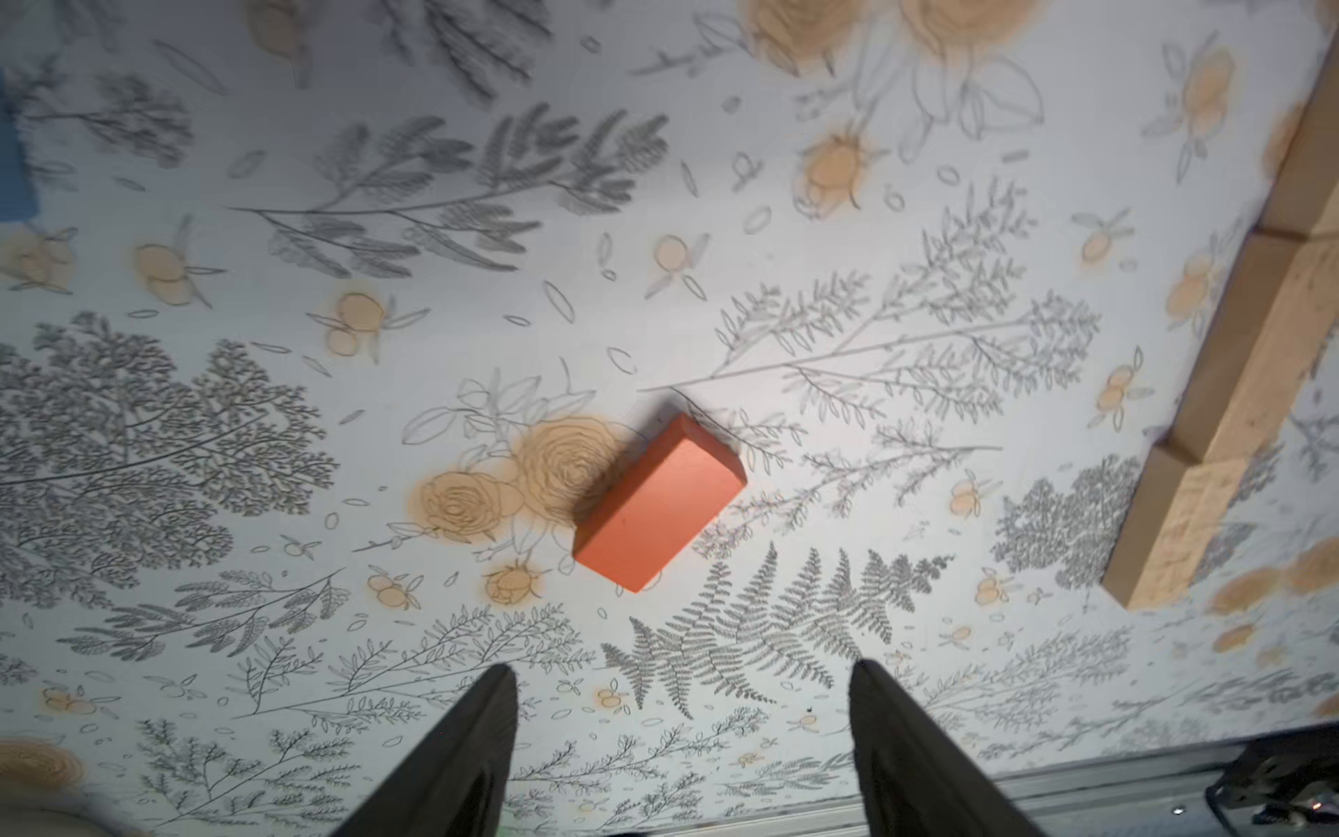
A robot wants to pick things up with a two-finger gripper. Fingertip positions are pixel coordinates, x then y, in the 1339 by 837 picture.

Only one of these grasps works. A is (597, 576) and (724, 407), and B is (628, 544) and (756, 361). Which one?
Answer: A

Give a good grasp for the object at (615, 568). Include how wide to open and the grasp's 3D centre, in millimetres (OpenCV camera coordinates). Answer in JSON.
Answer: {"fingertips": [[597, 460], [709, 534]], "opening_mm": 52, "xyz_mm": [-7, 28, 168]}

